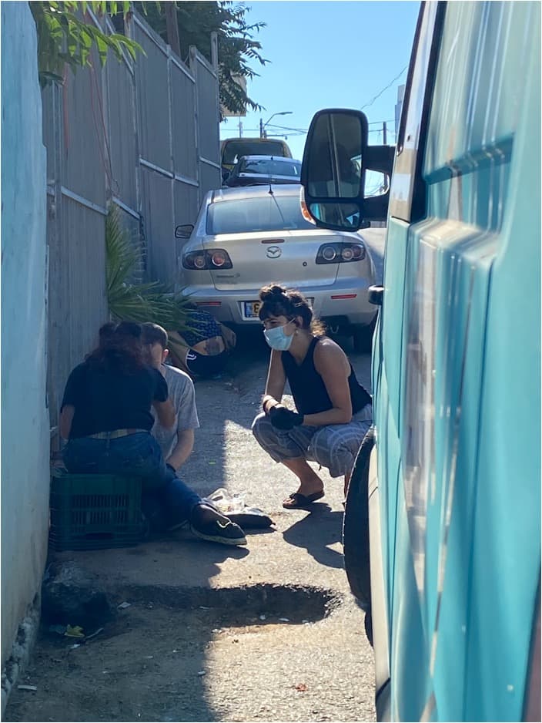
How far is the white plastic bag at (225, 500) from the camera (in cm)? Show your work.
Edges: (214, 490), (242, 512)
Actual size ≈ 18.9 cm
Apparent size = √((242 - 214)² + (512 - 490)²) = 36 px
Focal length ≈ 940 px
Depth = focal length · actual size / apparent size = 940 · 18.9 / 36 = 493.5 cm
